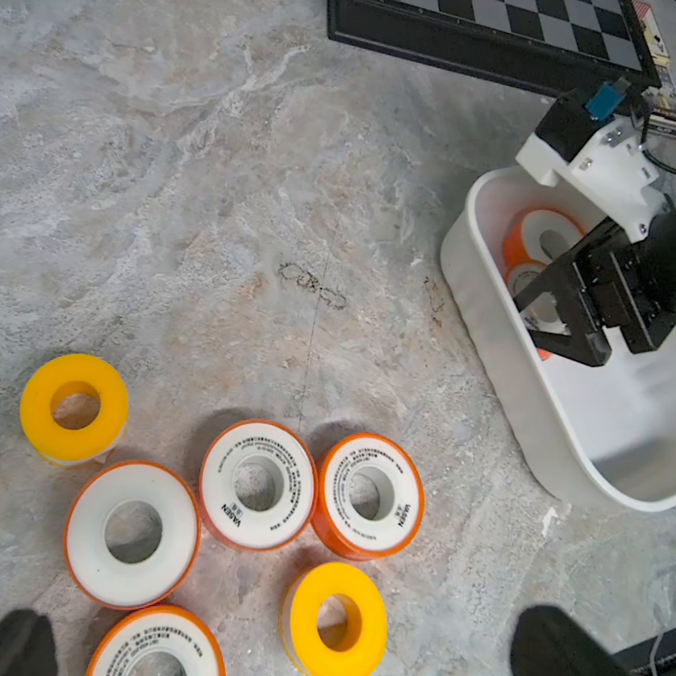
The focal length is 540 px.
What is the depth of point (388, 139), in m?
0.492
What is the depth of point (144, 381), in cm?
35.6
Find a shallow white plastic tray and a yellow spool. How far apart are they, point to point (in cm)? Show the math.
Shallow white plastic tray: pixel (630, 433), depth: about 42.5 cm
Yellow spool: pixel (340, 665), depth: about 29.9 cm
Offset across the image: about 25.9 cm
Depth offset = 42.5 - 29.9 = 12.6 cm
Straight-line distance = sqrt(offset across the image^2 + depth offset^2) = sqrt(25.9^2 + 12.6^2) = 28.8 cm
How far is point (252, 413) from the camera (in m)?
0.365
